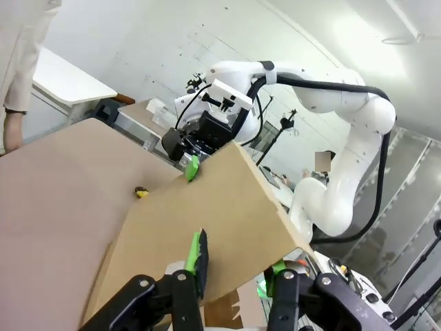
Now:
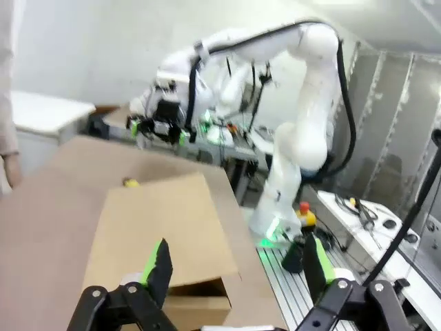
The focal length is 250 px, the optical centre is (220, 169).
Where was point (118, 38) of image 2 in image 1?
[156, 33]
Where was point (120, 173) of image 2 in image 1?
[133, 177]
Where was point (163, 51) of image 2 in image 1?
[195, 62]
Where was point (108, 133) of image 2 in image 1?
[114, 122]
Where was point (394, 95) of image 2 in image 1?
[401, 174]
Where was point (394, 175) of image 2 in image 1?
[376, 248]
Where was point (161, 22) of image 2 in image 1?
[203, 33]
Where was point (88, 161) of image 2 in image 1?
[101, 151]
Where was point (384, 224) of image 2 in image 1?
[366, 297]
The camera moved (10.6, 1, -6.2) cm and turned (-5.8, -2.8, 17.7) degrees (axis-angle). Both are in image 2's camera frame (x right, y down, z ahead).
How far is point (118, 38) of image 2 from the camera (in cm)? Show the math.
Match in image 1: (156, 33)
Lens distortion: too large to triangulate
Estimated depth ~ 256.7 cm
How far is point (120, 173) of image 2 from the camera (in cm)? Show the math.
Match in image 1: (133, 177)
Lens distortion: too large to triangulate
Estimated depth ~ 68.0 cm
